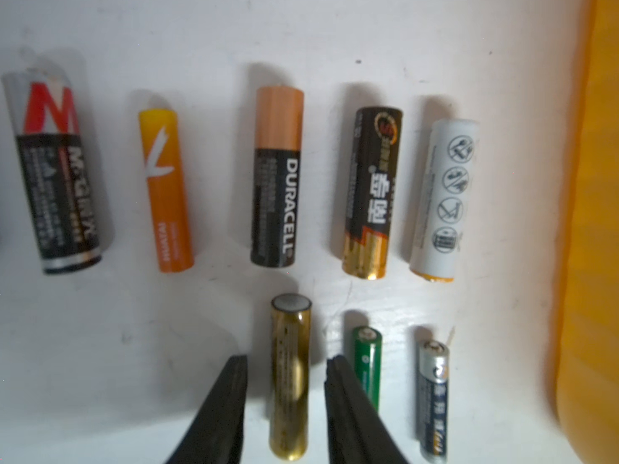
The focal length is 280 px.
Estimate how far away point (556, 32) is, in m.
0.100
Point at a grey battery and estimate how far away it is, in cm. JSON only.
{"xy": [433, 353], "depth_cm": 10.1}
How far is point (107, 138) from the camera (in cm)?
8.1
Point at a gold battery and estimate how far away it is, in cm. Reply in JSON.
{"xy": [291, 316], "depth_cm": 8.7}
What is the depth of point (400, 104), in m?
0.094
